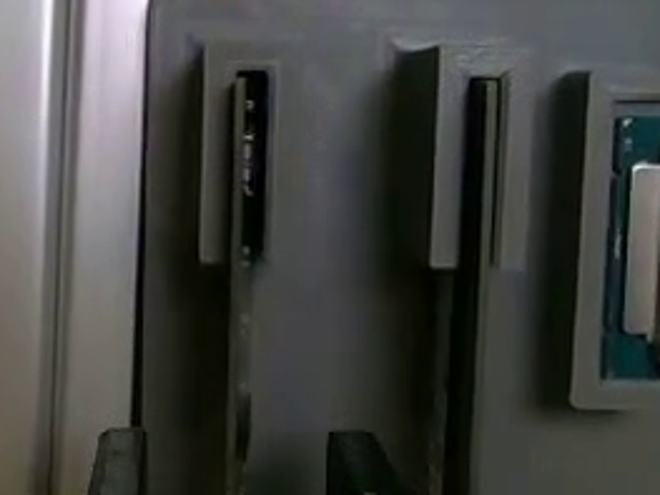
How far into the scene is the surface at (533, 159), counting from the camera?
[A] 38.6cm
[B] 18.4cm
[C] 81.4cm
Answer: B
dist the surface at (533, 159) to the surface at (450, 36)?
[A] 1.2cm
[B] 2.6cm
Answer: B
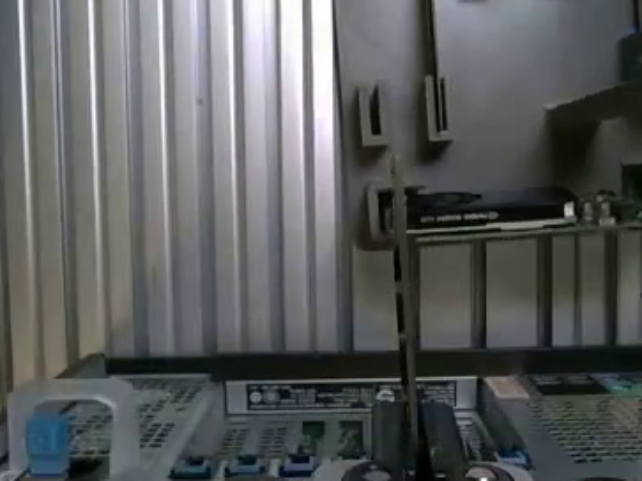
How far into the scene is the surface at (565, 41), counting from the camera?
[A] 364.5cm
[B] 173.1cm
[C] 82.2cm
[D] 39.0cm
Answer: D
dist the surface at (565, 41) to the surface at (464, 473)?
[A] 79.6cm
[B] 21.9cm
[C] 33.7cm
[D] 51.8cm
Answer: C
